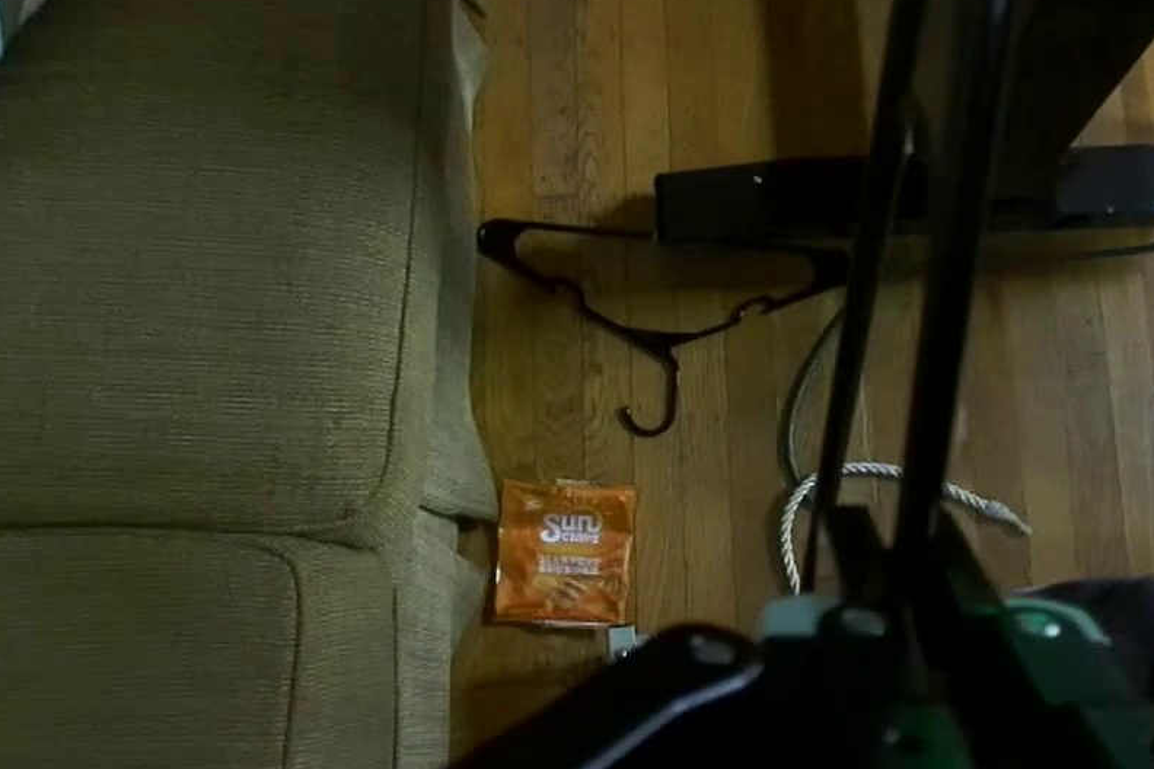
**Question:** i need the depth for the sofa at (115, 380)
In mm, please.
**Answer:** 685 mm.

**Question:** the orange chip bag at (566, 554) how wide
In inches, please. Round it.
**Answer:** 6 in.

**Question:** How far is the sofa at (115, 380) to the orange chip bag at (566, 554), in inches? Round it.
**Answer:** 22 in.

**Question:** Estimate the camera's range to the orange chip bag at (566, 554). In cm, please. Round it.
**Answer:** 116 cm.

